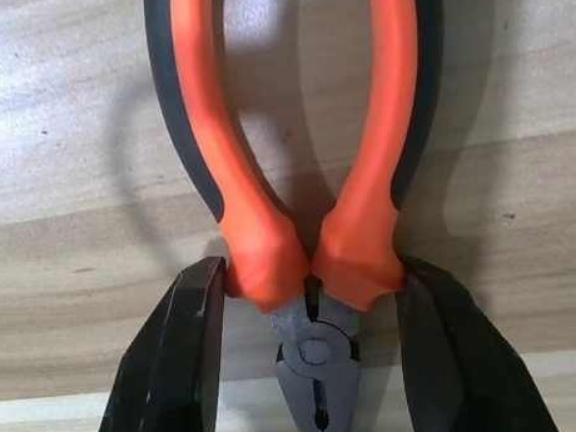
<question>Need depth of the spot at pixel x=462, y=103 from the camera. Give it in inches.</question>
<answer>Looks like 4.7 inches.</answer>
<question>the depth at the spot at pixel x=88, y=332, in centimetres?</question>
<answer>Maybe 14.9 centimetres.</answer>
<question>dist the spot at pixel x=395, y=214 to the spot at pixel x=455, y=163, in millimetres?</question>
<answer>Approximately 27 millimetres.</answer>
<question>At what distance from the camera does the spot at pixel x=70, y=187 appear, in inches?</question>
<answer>It's roughly 5.4 inches from the lens.</answer>
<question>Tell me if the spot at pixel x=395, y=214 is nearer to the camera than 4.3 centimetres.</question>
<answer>No</answer>
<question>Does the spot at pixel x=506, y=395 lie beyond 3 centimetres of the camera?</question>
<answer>Yes</answer>
